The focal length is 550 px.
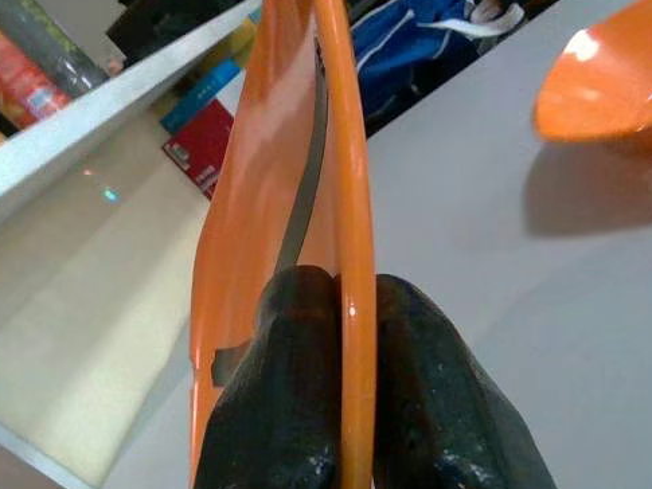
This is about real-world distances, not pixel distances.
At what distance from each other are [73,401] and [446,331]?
0.596 m

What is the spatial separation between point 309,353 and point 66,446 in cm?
57.6

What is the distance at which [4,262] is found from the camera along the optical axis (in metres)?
0.576

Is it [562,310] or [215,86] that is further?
[215,86]

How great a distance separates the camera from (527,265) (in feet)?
1.177

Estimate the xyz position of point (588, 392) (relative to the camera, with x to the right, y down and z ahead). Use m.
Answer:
(0.123, 0.070, 0.259)

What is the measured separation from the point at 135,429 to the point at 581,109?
53.2cm

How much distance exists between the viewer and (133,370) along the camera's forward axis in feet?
2.144

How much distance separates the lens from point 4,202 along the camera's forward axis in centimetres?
46.2

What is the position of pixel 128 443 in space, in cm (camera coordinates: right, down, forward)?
(-21.4, 21.6, 57.7)

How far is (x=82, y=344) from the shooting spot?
2.016ft

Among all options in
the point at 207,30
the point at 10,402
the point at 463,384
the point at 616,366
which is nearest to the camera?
the point at 463,384

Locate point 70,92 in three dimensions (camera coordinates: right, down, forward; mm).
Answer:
(-288, -172, 605)

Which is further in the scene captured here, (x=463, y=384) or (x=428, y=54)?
(x=428, y=54)

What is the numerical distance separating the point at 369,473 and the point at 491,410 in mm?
16

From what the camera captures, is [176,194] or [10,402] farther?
[176,194]

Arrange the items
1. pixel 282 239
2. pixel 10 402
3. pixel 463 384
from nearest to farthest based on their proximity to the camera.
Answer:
pixel 463 384 < pixel 282 239 < pixel 10 402

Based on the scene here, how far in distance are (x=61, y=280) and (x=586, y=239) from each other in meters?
0.556

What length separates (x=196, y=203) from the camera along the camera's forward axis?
888 mm

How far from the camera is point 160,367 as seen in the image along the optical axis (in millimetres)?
687

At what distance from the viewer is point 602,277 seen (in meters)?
0.308

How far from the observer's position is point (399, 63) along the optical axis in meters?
0.813

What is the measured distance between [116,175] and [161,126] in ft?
0.492
